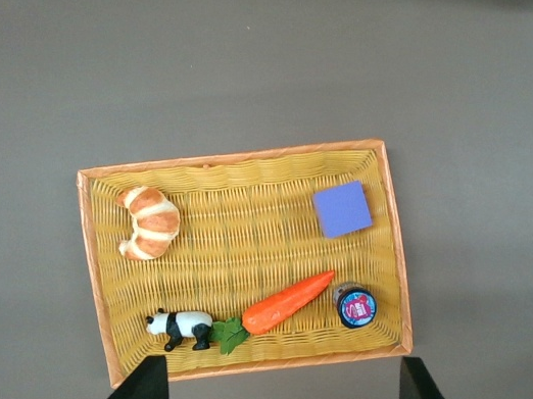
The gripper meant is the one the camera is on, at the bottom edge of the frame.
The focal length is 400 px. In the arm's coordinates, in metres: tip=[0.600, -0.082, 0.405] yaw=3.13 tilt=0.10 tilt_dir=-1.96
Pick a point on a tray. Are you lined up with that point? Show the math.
Tray: at (245, 238)
Going straight down, the gripper lands at: (291, 276)
Offset right in the image ≈ -0.064 m
Offset up in the image ≈ 0.056 m
Image right, in the arm's axes = (cos(yaw), sin(yaw)) = (cos(3.13), sin(3.13)) = (-1.000, 0.012)
Image up, in the arm's axes = (-sin(yaw), cos(yaw)) = (-0.012, -1.000)
Move = offset right * image right + offset up * image up = -0.064 * (-1.000, 0.012) + 0.056 * (-0.012, -1.000) = (0.063, -0.057) m
New position = tip + move = (0.600, -0.082) + (0.063, -0.057) = (0.663, -0.139) m
Distance to move = sqrt(0.063^2 + (-0.057)^2) = 0.085 m
Lined up (within 0.02 m)? 0.085 >= 0.02, so no
